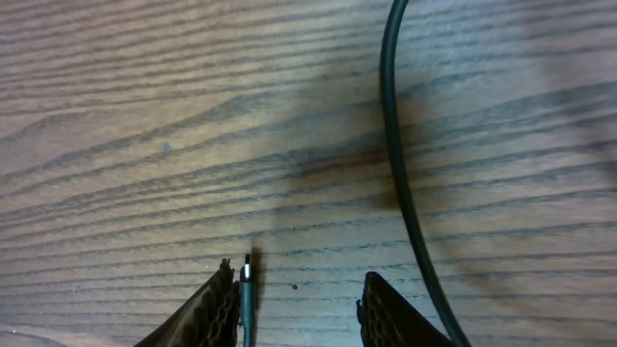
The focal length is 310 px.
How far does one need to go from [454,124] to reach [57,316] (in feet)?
0.742

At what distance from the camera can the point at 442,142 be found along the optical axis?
11.1cm

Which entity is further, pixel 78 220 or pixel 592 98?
pixel 78 220

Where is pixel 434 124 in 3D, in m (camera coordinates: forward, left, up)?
(0.110, -0.045, 0.017)

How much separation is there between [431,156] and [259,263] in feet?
0.275

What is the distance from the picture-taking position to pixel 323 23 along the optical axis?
112 mm

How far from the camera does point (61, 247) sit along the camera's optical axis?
0.538 feet

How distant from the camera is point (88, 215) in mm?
155

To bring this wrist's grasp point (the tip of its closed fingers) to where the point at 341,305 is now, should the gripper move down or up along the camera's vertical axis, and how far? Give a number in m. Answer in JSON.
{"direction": "down", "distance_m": 0.022}

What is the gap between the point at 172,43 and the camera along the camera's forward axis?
127 millimetres

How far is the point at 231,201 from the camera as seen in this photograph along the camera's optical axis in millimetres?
135

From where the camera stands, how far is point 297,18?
114mm

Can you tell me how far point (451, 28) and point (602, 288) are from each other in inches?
4.09

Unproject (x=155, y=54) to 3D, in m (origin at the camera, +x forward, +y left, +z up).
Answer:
(0.130, 0.063, 0.049)

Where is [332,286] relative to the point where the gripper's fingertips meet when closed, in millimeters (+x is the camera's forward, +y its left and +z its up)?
(37, -11, -14)

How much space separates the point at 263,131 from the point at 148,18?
2.62 inches

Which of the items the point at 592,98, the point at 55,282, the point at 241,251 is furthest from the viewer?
the point at 55,282

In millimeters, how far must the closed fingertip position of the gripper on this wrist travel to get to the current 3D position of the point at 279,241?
41

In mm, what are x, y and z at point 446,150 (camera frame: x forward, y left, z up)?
(111, -50, 8)

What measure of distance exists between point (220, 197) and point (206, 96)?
4.3cm

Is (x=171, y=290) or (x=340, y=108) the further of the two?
(x=171, y=290)

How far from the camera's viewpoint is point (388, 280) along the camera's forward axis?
12.5cm

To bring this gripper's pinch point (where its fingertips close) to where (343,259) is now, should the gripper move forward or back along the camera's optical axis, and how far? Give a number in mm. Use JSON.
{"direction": "forward", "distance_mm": 33}

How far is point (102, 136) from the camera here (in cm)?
14.4

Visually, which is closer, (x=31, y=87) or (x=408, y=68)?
(x=408, y=68)

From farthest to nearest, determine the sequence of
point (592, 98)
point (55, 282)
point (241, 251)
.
point (55, 282), point (241, 251), point (592, 98)

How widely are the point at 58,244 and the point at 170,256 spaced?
68mm
